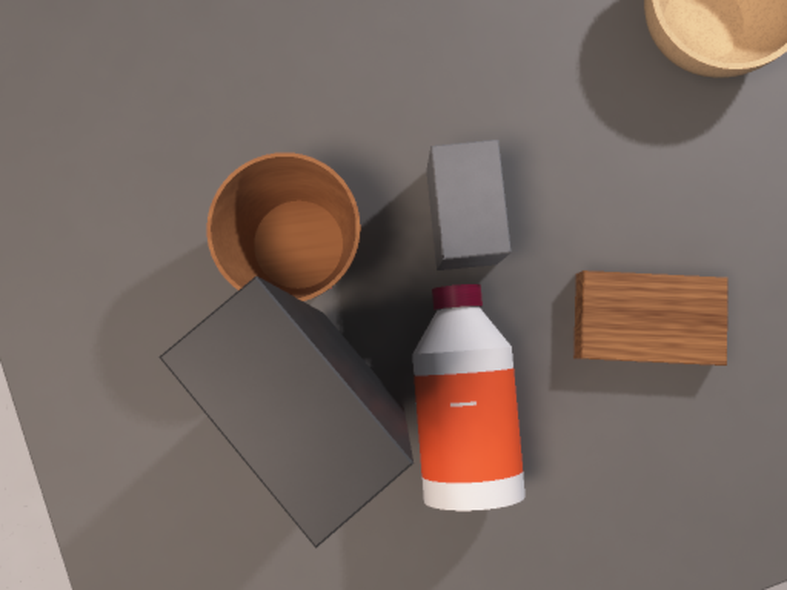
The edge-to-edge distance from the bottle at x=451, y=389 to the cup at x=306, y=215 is 52 mm.
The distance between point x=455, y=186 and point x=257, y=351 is 204 mm.
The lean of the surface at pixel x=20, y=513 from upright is 90°.
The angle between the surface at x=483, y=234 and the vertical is 90°.
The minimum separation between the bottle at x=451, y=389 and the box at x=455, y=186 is 14 mm.
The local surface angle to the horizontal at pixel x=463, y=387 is 7°.
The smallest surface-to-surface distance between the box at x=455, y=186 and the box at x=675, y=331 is 52 mm.
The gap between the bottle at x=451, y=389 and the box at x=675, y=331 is 46 mm.
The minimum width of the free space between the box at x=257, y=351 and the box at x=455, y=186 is 74 mm.
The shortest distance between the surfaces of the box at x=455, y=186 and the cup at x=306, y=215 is 46 mm.
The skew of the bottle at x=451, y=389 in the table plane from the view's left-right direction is 86°.
